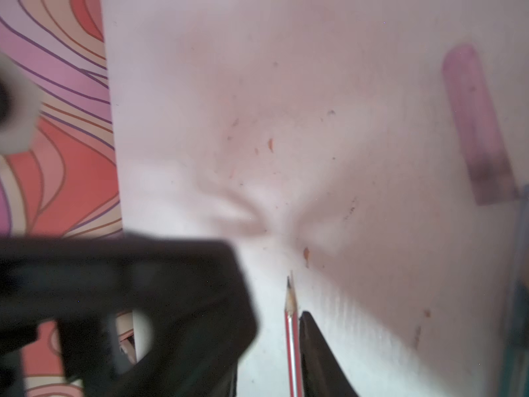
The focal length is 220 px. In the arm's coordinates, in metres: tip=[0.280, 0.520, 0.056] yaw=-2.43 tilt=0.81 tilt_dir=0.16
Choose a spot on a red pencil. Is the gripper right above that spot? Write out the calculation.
Red pencil: pixel (291, 299)
Going straight down, the gripper lands at: (316, 294)
Gap right in the picture ≈ -0.017 m
Gap up in the picture ≈ -0.009 m
Picture right, in the arm's axes = (cos(yaw), sin(yaw)) = (cos(-2.43), sin(-2.43)) = (-0.757, -0.653)
Picture up, in the arm's axes = (-sin(yaw), cos(yaw)) = (0.653, -0.757)
Move = gap right * picture right + gap up * picture up = -0.017 * (-0.757, -0.653) + (-0.009) * (0.653, -0.757) = (0.007, 0.018) m
New position = tip + move = (0.280, 0.520) + (0.007, 0.018) = (0.287, 0.538) m
Distance to move = sqrt(0.007^2 + 0.018^2) = 0.019 m
Lined up (within 0.02 m)? 0.019 < 0.02, so yes
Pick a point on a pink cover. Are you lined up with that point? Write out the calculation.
Pink cover: pixel (483, 148)
Going straight down, the gripper lands at: (316, 294)
Gap right in the picture ≈ 0.063 m
Gap up in the picture ≈ 0.068 m
Picture right, in the arm's axes = (cos(yaw), sin(yaw)) = (cos(-2.43), sin(-2.43)) = (-0.757, -0.653)
Picture up, in the arm's axes = (-sin(yaw), cos(yaw)) = (0.653, -0.757)
Move = gap right * picture right + gap up * picture up = 0.063 * (-0.757, -0.653) + 0.068 * (0.653, -0.757) = (-0.003, -0.093) m
New position = tip + move = (0.280, 0.520) + (-0.003, -0.093) = (0.277, 0.427) m
Distance to move = sqrt((-0.003)^2 + (-0.093)^2) = 0.093 m
Lined up (within 0.02 m)? 0.093 >= 0.02, so no
